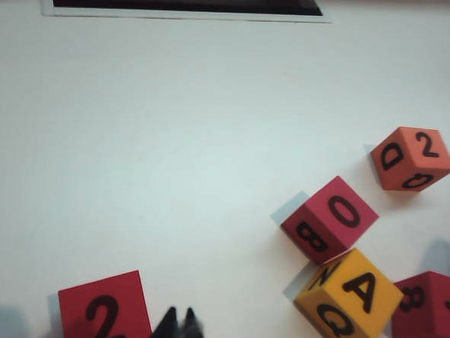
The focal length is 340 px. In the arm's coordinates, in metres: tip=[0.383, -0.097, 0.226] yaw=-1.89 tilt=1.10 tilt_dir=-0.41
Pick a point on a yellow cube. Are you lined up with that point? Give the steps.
Yellow cube: pixel (349, 300)
Spot straight below the gripper: below the image
Offset right in the image ≈ 0.139 m
Offset up in the image ≈ 0.052 m
Image right, in the arm's axes = (cos(yaw), sin(yaw)) = (cos(-1.89), sin(-1.89)) = (-0.314, -0.949)
Image up, in the arm's axes = (-sin(yaw), cos(yaw)) = (0.949, -0.314)
Move = offset right * image right + offset up * image up = 0.139 * (-0.314, -0.949) + 0.052 * (0.949, -0.314) = (0.006, -0.148) m
New position = tip + move = (0.383, -0.097) + (0.006, -0.148) = (0.389, -0.245) m
Distance to move = sqrt(0.006^2 + (-0.148)^2) = 0.148 m
Lined up (within 0.02 m)? 0.148 >= 0.02, so no
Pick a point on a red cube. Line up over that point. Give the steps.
Red cube: pixel (106, 330)
Spot straight below the gripper: below the image
Offset right in the image ≈ -0.031 m
Offset up in the image ≈ 0.020 m
Image right, in the arm's axes = (cos(yaw), sin(yaw)) = (cos(-1.89), sin(-1.89)) = (-0.314, -0.949)
Image up, in the arm's axes = (-sin(yaw), cos(yaw)) = (0.949, -0.314)
Move = offset right * image right + offset up * image up = -0.031 * (-0.314, -0.949) + 0.020 * (0.949, -0.314) = (0.029, 0.023) m
New position = tip + move = (0.383, -0.097) + (0.029, 0.023) = (0.412, -0.074) m
Distance to move = sqrt(0.029^2 + 0.023^2) = 0.037 m
Already lined up (within 0.02 m)? 0.037 >= 0.02, so no
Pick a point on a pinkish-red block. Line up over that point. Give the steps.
Pinkish-red block: pixel (329, 222)
Spot straight below the gripper: below the image
Offset right in the image ≈ 0.132 m
Offset up in the image ≈ 0.114 m
Image right, in the arm's axes = (cos(yaw), sin(yaw)) = (cos(-1.89), sin(-1.89)) = (-0.314, -0.949)
Image up, in the arm's axes = (-sin(yaw), cos(yaw)) = (0.949, -0.314)
Move = offset right * image right + offset up * image up = 0.132 * (-0.314, -0.949) + 0.114 * (0.949, -0.314) = (0.067, -0.161) m
New position = tip + move = (0.383, -0.097) + (0.067, -0.161) = (0.450, -0.258) m
Distance to move = sqrt(0.067^2 + (-0.161)^2) = 0.174 m
Already lined up (within 0.02 m)? 0.174 >= 0.02, so no
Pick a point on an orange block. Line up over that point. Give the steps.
Orange block: pixel (412, 159)
Spot straight below the gripper: below the image
Offset right in the image ≈ 0.236 m
Offset up in the image ≈ 0.198 m
Image right, in the arm's axes = (cos(yaw), sin(yaw)) = (cos(-1.89), sin(-1.89)) = (-0.314, -0.949)
Image up, in the arm's axes = (-sin(yaw), cos(yaw)) = (0.949, -0.314)
Move = offset right * image right + offset up * image up = 0.236 * (-0.314, -0.949) + 0.198 * (0.949, -0.314) = (0.114, -0.286) m
New position = tip + move = (0.383, -0.097) + (0.114, -0.286) = (0.497, -0.383) m
Distance to move = sqrt(0.114^2 + (-0.286)^2) = 0.308 m
Already lined up (within 0.02 m)? 0.308 >= 0.02, so no
